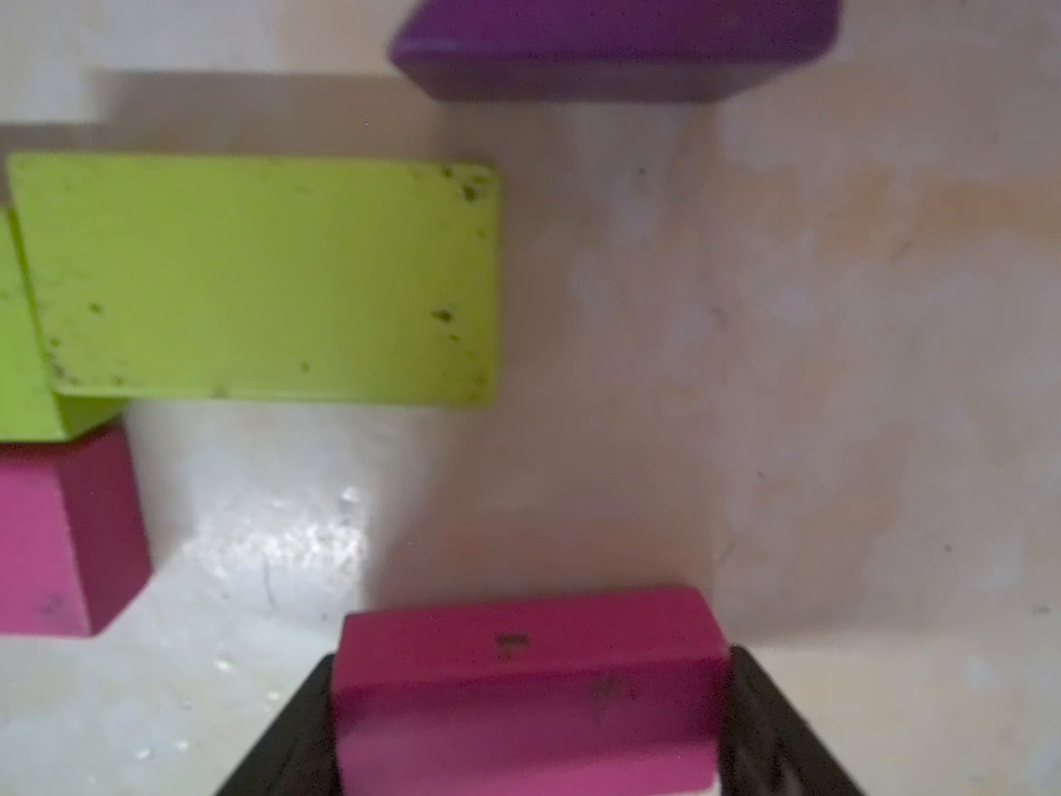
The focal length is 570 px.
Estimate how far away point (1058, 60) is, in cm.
7.9
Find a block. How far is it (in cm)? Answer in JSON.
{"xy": [529, 703], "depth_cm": 8.5}
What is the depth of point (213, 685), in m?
0.11
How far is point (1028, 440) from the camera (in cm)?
9.4
